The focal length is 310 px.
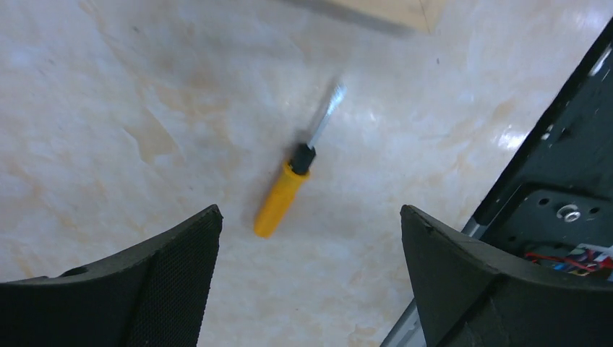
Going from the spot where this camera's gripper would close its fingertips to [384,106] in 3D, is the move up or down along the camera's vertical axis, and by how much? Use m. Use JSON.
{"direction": "up", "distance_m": 0.060}

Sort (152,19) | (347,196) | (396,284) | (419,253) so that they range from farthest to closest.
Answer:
1. (396,284)
2. (347,196)
3. (152,19)
4. (419,253)

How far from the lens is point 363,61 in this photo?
0.576 feet

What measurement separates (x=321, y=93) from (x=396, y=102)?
0.151ft

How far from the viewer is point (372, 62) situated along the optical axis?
176 mm

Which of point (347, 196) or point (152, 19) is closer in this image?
point (152, 19)

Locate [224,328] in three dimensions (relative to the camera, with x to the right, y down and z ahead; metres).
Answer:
(-0.100, 0.178, 0.357)

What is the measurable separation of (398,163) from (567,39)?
0.372 feet

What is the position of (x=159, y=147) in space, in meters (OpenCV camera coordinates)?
(-0.104, -0.017, 0.212)

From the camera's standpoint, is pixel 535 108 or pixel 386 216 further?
pixel 386 216

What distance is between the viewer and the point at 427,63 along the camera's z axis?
175 millimetres

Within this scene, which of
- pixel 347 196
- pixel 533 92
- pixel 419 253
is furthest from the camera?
pixel 347 196

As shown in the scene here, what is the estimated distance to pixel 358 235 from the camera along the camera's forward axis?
0.260m

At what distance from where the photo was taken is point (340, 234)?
26.1 centimetres

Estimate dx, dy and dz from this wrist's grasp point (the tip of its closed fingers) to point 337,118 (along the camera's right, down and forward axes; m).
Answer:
(0.016, -0.054, 0.048)

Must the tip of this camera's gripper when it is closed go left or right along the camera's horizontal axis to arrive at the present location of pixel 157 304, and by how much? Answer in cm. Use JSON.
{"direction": "left", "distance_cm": 4.3}

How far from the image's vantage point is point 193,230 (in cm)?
11.3

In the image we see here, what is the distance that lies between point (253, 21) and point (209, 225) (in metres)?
0.108

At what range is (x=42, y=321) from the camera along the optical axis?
53mm

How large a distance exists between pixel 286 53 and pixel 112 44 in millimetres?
97

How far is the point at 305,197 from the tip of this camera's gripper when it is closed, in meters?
0.088

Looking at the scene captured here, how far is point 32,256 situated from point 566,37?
0.438 meters

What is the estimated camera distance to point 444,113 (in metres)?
0.194

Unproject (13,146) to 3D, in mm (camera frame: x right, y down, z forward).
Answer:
(-205, -19, 212)

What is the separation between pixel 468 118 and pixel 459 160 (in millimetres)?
33

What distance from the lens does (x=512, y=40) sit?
0.549 ft

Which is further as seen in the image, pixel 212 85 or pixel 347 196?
pixel 347 196
